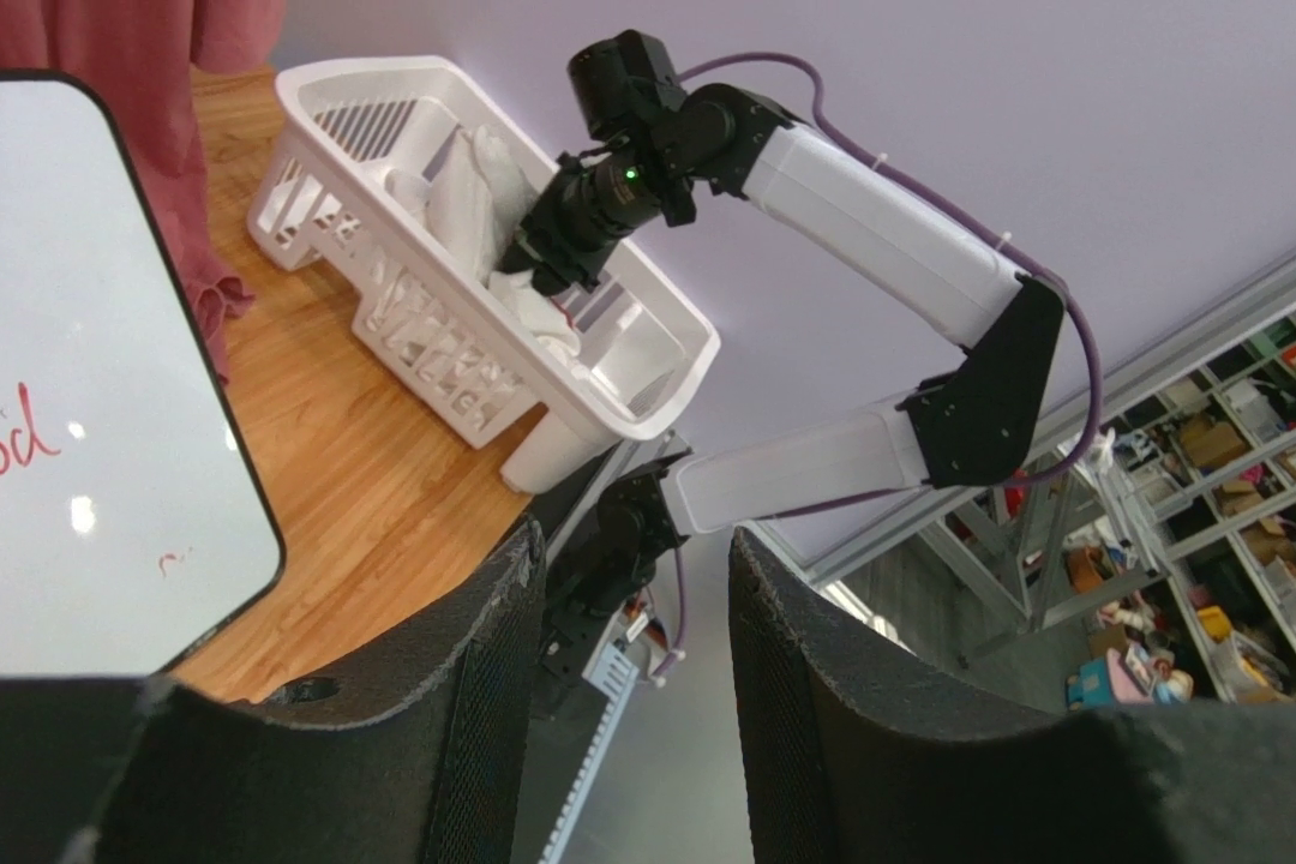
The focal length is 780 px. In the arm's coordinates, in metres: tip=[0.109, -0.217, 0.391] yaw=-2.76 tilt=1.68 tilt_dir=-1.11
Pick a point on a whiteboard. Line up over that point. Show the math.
Whiteboard: pixel (71, 541)
Spot straight below the gripper: below the image
Offset right in the image ≈ -0.106 m
Offset up in the image ≈ 0.144 m
Image right, in the arm's axes = (cos(yaw), sin(yaw)) = (cos(-2.76), sin(-2.76)) = (-0.928, -0.372)
Image up, in the arm's axes = (-sin(yaw), cos(yaw)) = (0.372, -0.928)
Move = offset right * image right + offset up * image up = -0.106 * (-0.928, -0.372) + 0.144 * (0.372, -0.928) = (0.152, -0.094) m
Target = tip + move = (0.109, -0.217) + (0.152, -0.094) = (0.261, -0.311) m
Distance to move = sqrt(0.152^2 + (-0.094)^2) = 0.179 m
Lined up already (within 0.02 m)? 0.179 >= 0.02, so no
